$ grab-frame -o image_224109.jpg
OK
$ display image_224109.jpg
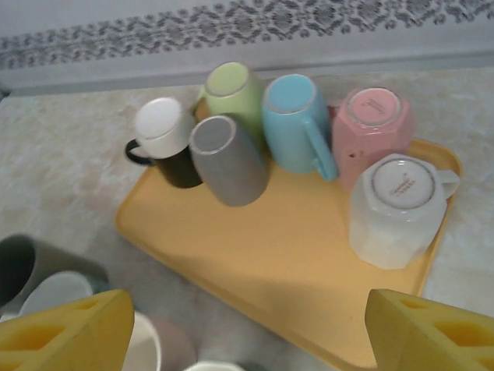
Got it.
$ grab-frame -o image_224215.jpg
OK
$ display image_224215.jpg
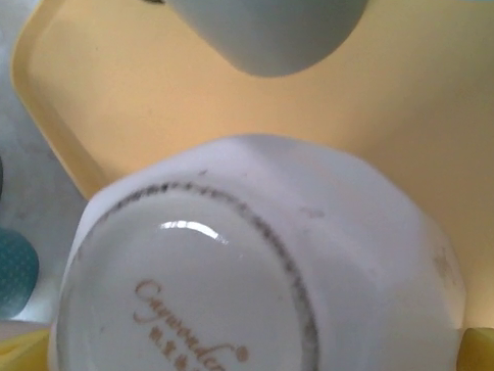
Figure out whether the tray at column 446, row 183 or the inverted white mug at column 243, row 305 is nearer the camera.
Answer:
inverted white mug
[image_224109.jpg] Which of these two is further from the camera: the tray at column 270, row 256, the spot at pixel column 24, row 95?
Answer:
spot at pixel column 24, row 95
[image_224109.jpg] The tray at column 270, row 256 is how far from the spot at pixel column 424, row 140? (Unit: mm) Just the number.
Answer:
228
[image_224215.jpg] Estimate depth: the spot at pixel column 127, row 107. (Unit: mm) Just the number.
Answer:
227
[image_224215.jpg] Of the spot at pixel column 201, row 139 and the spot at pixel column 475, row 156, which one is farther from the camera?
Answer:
spot at pixel column 201, row 139
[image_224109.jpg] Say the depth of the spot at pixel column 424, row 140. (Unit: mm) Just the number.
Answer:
360
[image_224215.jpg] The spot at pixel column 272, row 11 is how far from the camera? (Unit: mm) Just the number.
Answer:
143
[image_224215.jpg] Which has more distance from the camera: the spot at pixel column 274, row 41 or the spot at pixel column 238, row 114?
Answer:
spot at pixel column 238, row 114
